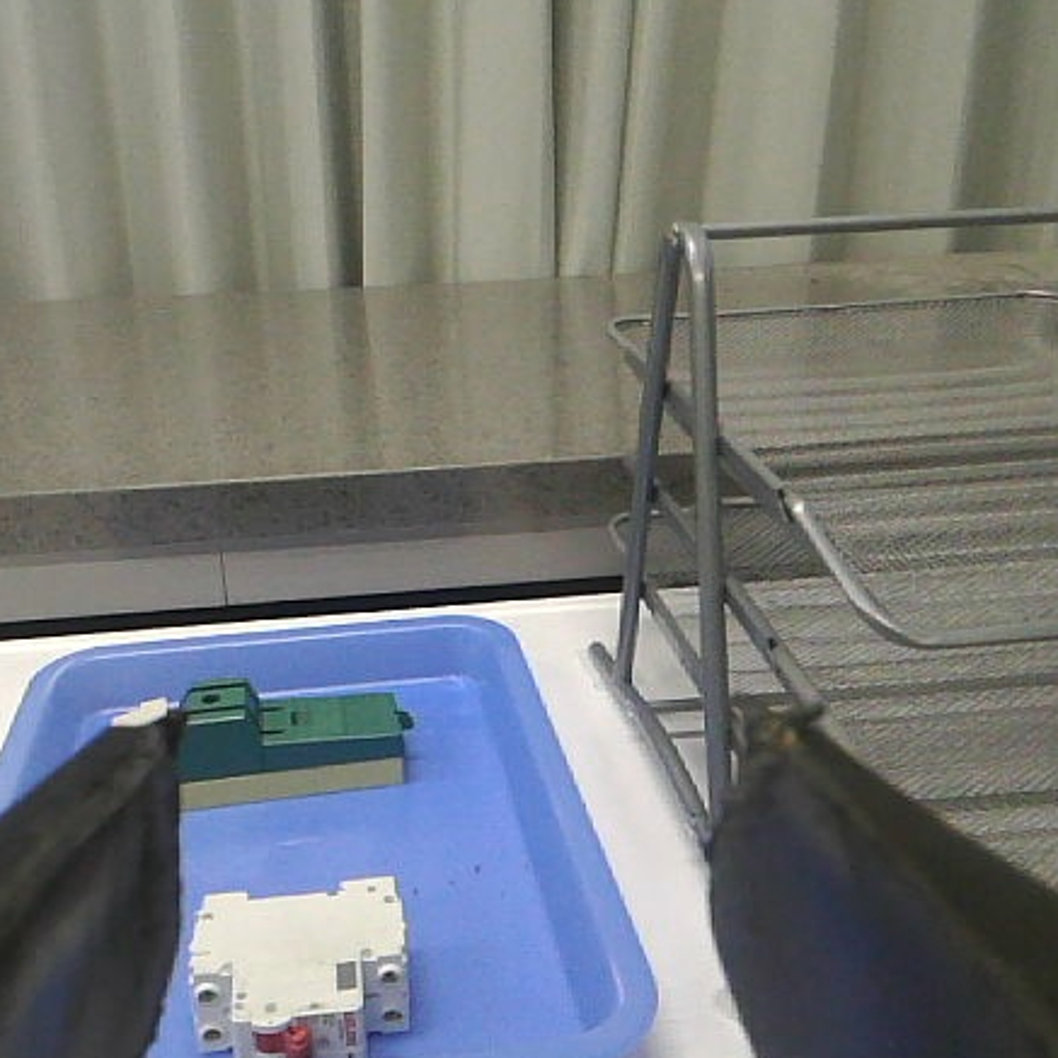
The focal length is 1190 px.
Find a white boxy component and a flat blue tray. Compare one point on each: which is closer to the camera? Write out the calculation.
White boxy component: at (296, 967), depth: about 42.0 cm
Flat blue tray: at (575, 838), depth: about 49.2 cm
Comparison: 42.0 < 49.2
Closer to the camera: white boxy component
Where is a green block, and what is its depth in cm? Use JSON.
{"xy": [284, 737], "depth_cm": 55.7}
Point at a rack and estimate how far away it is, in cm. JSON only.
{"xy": [930, 475], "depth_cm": 53.1}
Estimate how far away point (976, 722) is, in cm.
57.9
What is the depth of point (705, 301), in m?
0.457
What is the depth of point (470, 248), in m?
1.212
